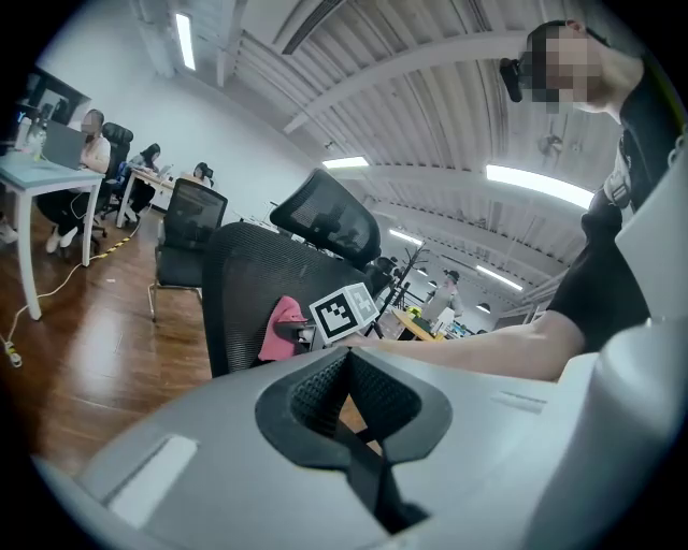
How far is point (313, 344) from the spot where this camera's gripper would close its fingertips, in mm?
157

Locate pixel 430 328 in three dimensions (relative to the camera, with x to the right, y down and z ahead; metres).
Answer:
(0.963, 0.622, 1.648)

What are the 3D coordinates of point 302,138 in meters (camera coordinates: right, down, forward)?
(-0.892, -2.872, 2.813)

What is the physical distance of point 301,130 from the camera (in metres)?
2.698

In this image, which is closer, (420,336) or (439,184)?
(420,336)

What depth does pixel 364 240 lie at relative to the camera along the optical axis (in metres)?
0.494

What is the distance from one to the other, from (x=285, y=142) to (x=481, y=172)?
11.776ft

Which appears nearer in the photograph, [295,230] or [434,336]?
[295,230]

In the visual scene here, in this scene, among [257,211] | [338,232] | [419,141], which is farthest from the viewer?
[257,211]

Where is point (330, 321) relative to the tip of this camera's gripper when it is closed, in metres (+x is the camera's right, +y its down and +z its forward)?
(-0.028, 0.017, 0.118)

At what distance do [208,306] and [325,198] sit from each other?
0.332m

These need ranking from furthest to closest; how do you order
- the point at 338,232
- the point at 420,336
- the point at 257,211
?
the point at 257,211 → the point at 420,336 → the point at 338,232

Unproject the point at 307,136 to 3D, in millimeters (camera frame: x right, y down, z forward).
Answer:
(-783, -2916, 2838)

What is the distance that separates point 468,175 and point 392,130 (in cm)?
122.7

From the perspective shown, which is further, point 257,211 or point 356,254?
point 257,211

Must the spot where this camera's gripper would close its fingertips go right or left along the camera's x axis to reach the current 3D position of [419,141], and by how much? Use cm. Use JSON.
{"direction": "right", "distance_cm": 102.5}

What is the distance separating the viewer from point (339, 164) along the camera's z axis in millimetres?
2568

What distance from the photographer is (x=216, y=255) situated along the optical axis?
0.235m

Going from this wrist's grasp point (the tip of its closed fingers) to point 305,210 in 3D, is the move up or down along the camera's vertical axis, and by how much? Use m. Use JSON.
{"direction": "up", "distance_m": 0.193}

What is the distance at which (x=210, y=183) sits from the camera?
2.158 m

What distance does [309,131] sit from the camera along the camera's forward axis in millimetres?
2713

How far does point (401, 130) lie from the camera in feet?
5.702

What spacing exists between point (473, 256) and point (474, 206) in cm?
174.2

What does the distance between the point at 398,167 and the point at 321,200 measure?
2.978 metres

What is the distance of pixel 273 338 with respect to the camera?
0.978 feet

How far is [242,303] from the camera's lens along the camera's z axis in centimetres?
28.1

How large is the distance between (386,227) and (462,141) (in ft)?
10.976
